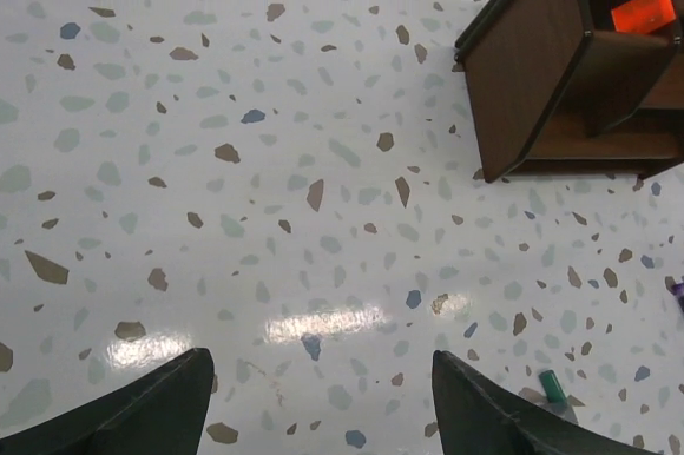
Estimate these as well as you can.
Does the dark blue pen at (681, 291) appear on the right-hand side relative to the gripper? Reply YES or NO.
YES
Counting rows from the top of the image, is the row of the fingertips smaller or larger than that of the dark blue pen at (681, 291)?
larger
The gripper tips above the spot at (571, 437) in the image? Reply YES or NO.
YES
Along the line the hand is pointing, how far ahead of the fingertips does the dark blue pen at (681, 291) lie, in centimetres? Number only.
19.8
